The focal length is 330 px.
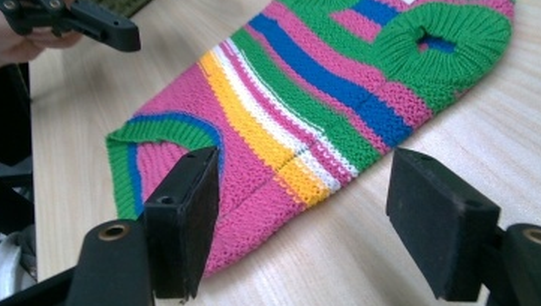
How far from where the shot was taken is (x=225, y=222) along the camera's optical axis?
0.171 metres

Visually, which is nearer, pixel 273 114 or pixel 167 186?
pixel 167 186

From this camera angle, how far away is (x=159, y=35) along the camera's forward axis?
325 mm

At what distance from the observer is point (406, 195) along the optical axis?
0.300 feet

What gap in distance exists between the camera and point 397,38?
0.590ft

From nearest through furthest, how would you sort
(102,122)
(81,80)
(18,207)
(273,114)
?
(273,114)
(102,122)
(81,80)
(18,207)

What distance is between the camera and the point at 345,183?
16.0 cm

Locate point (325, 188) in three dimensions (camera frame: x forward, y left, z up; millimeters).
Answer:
(158, -27, -17)

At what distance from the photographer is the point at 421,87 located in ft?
0.523

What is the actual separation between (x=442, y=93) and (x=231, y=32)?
18.1 centimetres

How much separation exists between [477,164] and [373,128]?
0.156 ft

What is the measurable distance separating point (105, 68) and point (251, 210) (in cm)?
26.3

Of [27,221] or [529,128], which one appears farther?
[27,221]

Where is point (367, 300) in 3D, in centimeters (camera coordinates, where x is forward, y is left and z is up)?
(13.5, -4.0, -6.1)

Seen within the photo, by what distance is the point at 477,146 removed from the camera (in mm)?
146

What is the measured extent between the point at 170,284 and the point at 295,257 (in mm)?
91

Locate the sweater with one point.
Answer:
(307, 93)

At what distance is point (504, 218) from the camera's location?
129mm
